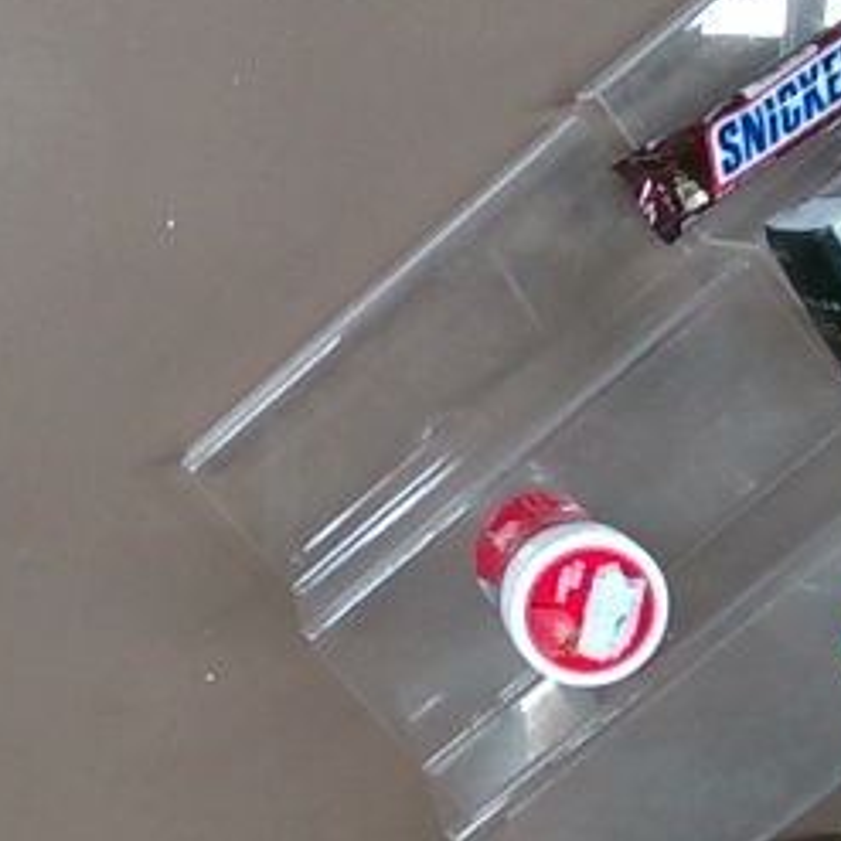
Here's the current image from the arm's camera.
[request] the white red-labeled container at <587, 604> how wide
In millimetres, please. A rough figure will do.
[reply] roughly 46 mm
